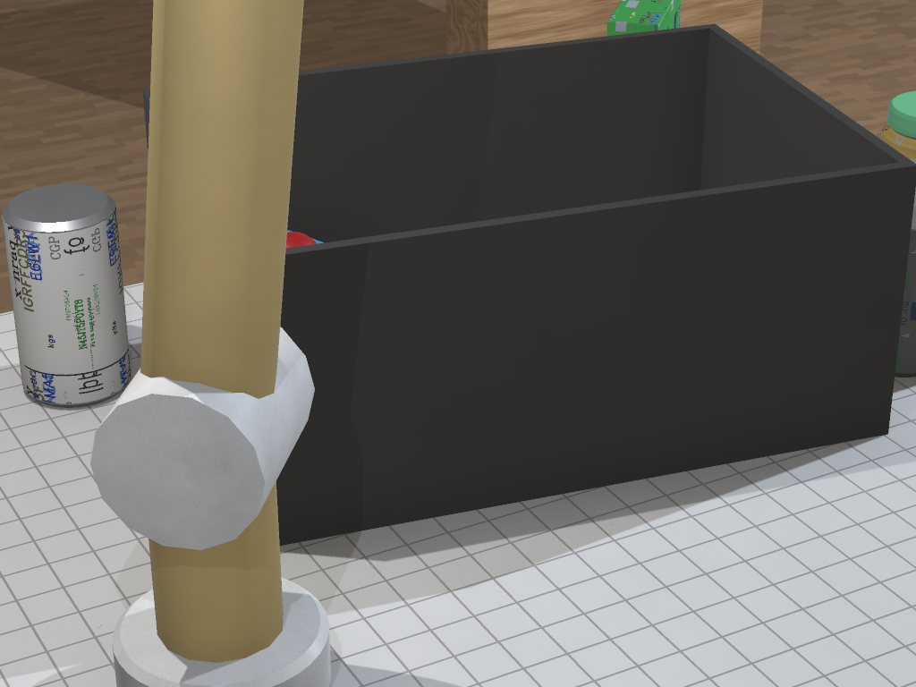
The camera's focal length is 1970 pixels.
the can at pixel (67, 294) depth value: 1.15 meters
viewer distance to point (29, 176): 3.10 meters
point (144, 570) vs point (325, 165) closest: Point (144, 570)
